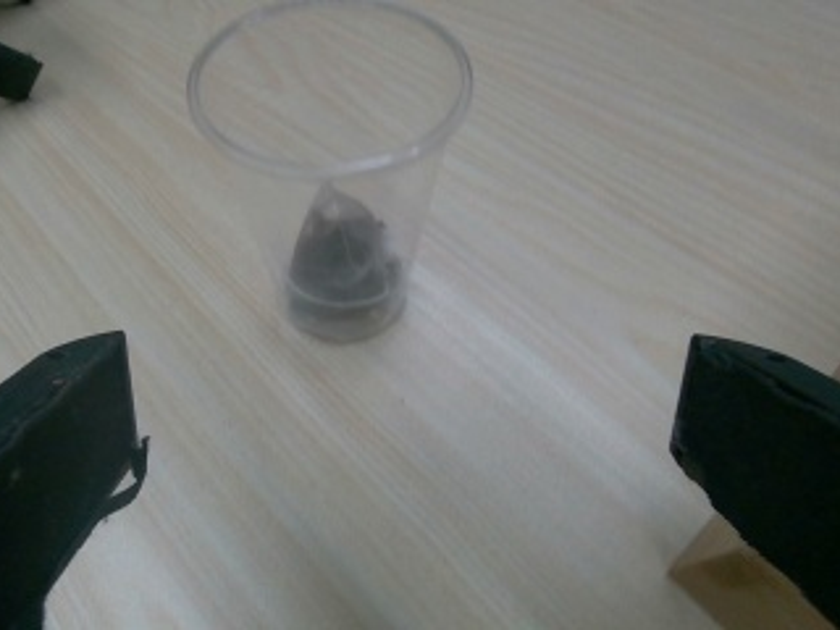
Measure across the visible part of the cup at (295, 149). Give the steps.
True size ~ 6.3 cm
Endpoints: (192, 116), (432, 194)
Size in the image = sqrt((432 - 192)**2 + (194 - 116)**2) = 252 px
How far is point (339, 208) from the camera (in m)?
0.139
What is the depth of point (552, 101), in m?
0.278
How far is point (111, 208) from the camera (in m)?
0.246
